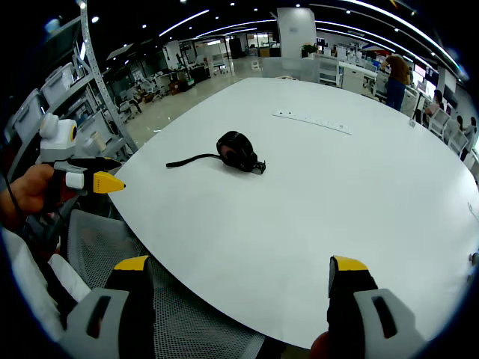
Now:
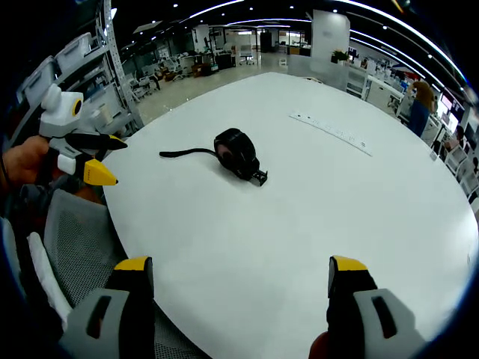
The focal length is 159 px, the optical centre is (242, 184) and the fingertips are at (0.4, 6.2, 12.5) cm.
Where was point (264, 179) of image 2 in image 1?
[263, 167]
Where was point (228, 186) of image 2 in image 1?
[234, 180]
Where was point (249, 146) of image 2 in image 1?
[247, 142]
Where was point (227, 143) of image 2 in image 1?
[228, 143]
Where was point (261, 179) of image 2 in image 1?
[261, 168]
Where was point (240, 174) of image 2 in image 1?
[243, 167]
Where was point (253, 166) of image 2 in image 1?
[252, 159]
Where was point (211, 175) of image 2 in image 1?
[218, 174]
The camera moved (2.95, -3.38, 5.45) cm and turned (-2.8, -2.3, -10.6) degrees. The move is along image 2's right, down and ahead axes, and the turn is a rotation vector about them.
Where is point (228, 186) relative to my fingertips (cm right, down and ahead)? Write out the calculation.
Match in image 1: (234, 180)
Lens distortion: small
With the camera's turn undone = (234, 180) rotated by (2.8, 2.3, 10.6) degrees = (242, 171)
Disparity in y = 171 - 186 = -15 px
Pixels from centre = 171 - 184 = -13 px
Depth = (focal length * move down - pixels from centre * move ahead) / disparity = (159 * (-3.38) - (-13) * 5.45) / (-15) = (-537.42 - (-70.85)) / (-15) = -466.57 / (-15) = 31.1 cm
Right of the camera = (x - centre x) * depth / focal length = (228 - 242) * 31.1 / 159 = -2.7 cm
Down from the camera = (y - centre y) * depth / focal length = (186 - 184) * 31.1 / 159 = 0.4 cm
From the fingertips = (right, down, depth) - fingertips = (-2.7, 0.4, 31.1) - (0.4, 6.2, 12.5) = (-3.1, -5.8, 18.6) cm
Between the fingers? no
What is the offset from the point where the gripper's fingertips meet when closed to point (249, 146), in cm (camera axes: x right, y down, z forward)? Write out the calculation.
Match in image 1: (247, 142)
Lens distortion: small
With the camera's turn undone = (247, 142) rotated by (2.8, 2.3, 10.6) degrees = (262, 136)
Disparity in x = 262 - 249 = 13 px
Pixels from centre = 262 - 242 = 20 px
Depth = (focal length * move right - pixels from centre * move ahead) / disparity = (159 * 2.95 - 20 * 5.45) / 13 = (469.05 - 109) / 13 = 360.05 / 13 = 27.7 cm
Right of the camera ≈ 1.3 cm
Down from the camera ≈ -6.8 cm
From the fingertips = (right, down, depth) - fingertips = (1.3, -6.8, 27.7) - (0.4, 6.2, 12.5) = (0.9, -13.0, 15.2) cm
Between the fingers? no
